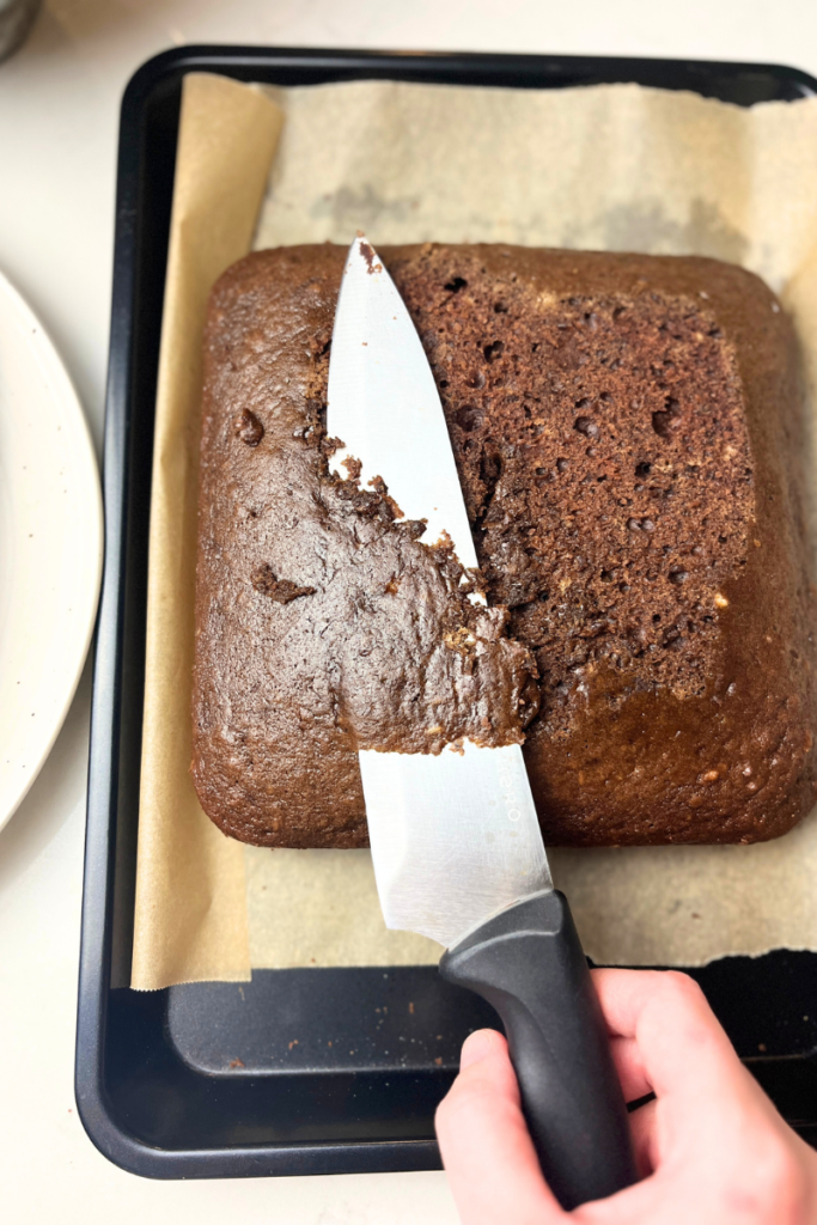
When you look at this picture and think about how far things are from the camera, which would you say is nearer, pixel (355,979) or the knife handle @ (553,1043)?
the knife handle @ (553,1043)
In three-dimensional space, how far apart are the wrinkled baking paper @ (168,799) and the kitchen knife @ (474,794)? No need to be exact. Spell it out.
one hundred seventeen millimetres
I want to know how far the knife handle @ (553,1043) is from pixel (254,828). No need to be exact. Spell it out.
one hundred twenty-two millimetres
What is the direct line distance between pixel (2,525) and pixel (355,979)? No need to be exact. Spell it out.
two hundred sixteen millimetres
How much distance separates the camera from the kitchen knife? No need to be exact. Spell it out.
three hundred twelve millimetres
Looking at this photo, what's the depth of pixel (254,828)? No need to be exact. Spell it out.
three hundred forty-three millimetres
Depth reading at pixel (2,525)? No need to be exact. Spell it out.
three hundred seventy-seven millimetres
